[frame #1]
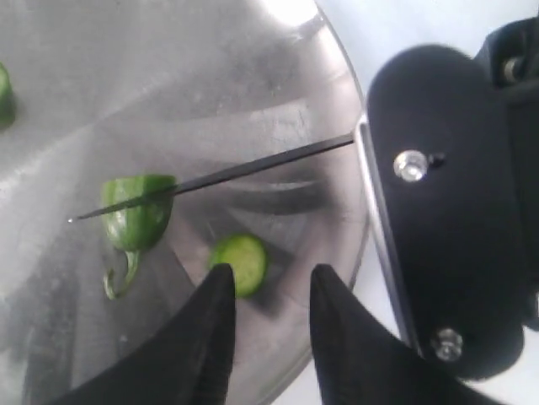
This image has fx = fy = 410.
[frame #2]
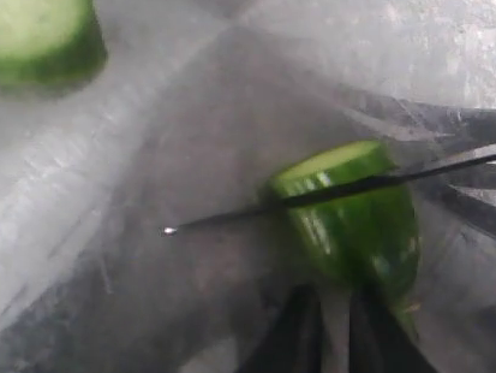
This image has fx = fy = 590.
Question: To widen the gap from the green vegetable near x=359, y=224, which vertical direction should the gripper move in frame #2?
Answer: down

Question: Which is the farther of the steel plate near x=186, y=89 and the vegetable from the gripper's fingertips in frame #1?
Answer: steel plate

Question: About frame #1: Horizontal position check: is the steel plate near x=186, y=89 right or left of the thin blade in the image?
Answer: left

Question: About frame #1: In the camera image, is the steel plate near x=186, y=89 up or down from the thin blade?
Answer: up

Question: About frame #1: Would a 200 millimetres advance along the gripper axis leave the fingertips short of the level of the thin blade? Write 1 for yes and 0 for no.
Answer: 0

